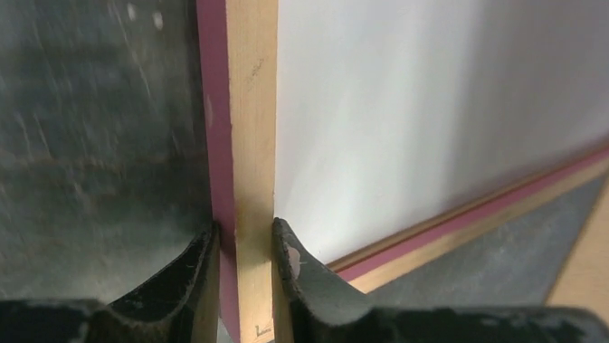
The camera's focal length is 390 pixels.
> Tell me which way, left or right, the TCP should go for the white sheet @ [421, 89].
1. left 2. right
2.
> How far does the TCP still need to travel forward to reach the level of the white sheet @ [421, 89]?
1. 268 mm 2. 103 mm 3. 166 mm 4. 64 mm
4.
